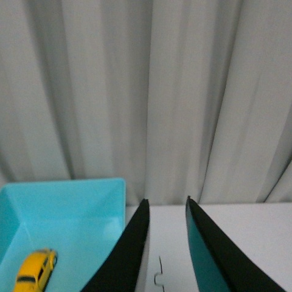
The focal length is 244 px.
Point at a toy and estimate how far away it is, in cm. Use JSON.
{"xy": [33, 271], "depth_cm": 38.0}
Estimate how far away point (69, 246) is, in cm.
46.4
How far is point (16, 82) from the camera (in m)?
0.382
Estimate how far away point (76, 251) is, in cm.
45.6
